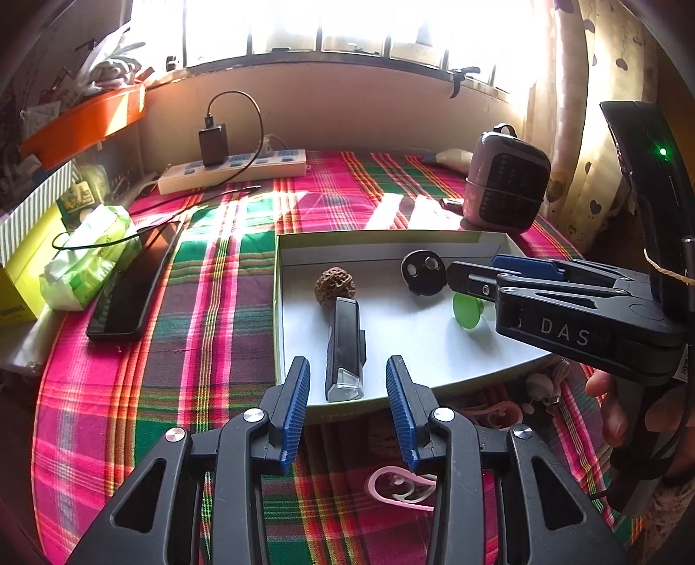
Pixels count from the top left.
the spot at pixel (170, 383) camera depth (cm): 15.3
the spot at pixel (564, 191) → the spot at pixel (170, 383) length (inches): 26.3
